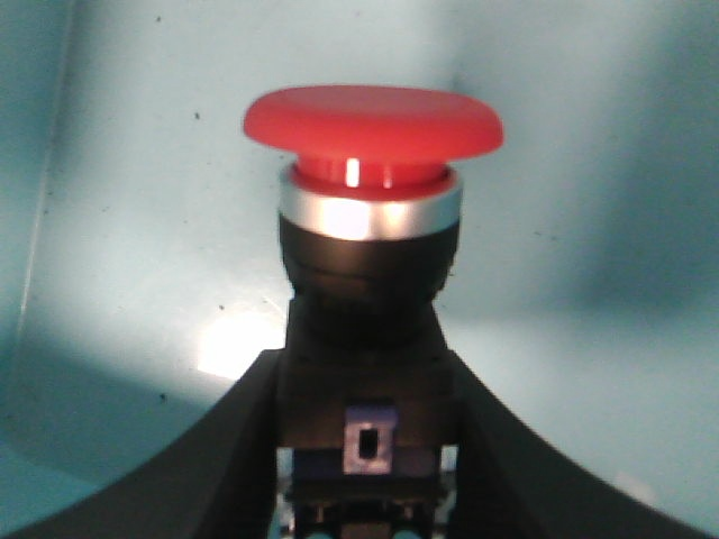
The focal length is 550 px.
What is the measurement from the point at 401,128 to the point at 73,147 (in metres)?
0.13

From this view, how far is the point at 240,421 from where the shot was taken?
8.4 cm

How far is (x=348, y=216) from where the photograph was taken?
8.5 cm

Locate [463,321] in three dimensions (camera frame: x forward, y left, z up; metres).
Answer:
(0.166, -0.030, -0.019)

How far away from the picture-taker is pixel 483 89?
154mm

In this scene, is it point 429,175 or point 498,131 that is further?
point 498,131

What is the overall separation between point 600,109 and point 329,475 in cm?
11.9

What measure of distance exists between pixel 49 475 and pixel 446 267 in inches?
5.87

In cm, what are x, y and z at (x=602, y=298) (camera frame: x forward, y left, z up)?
(16.0, -6.9, -1.2)

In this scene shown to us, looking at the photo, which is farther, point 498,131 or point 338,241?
point 498,131

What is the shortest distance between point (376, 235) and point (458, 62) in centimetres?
8.8

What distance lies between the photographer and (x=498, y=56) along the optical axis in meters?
0.15

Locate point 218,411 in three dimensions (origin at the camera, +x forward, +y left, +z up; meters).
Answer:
(0.087, 0.023, -0.024)

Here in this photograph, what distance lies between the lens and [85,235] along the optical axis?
17.1 centimetres

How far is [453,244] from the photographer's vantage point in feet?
0.31

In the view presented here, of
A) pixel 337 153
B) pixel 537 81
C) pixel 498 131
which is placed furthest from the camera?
pixel 537 81

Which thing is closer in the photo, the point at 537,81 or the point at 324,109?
the point at 324,109

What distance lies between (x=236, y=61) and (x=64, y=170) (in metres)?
0.07

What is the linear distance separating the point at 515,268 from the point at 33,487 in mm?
156

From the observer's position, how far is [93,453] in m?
0.18

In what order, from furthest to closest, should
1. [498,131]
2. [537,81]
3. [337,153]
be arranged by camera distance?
[537,81] → [498,131] → [337,153]

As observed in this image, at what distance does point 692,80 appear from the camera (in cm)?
14.6

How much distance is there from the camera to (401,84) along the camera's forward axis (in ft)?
0.51
